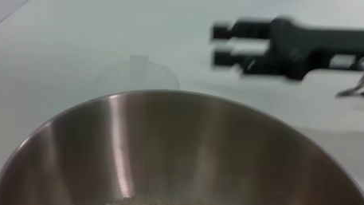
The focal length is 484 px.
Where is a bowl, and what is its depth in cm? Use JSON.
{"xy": [182, 155], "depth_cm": 39.1}
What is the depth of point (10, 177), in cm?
30.5
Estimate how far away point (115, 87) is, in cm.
53.0
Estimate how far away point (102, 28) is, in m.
0.647
